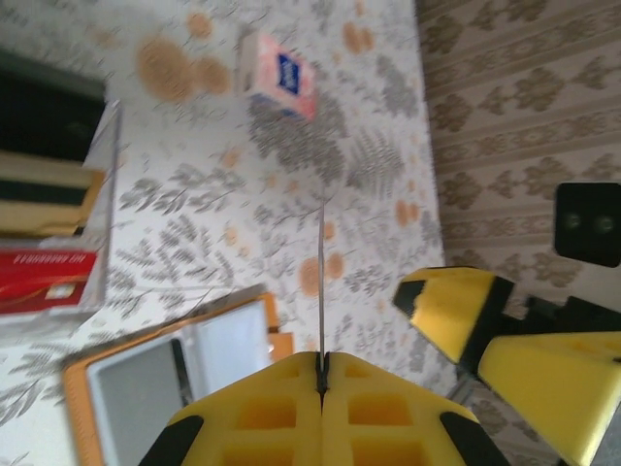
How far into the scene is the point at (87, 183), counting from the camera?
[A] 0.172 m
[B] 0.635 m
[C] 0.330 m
[A]
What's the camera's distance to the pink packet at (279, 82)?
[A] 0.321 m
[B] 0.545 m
[A]
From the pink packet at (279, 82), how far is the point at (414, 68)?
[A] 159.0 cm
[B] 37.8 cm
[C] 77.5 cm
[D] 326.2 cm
[B]
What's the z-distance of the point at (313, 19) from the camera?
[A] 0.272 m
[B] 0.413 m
[B]
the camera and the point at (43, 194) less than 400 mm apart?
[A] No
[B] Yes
[B]
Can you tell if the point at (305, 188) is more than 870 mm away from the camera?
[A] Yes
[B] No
[B]
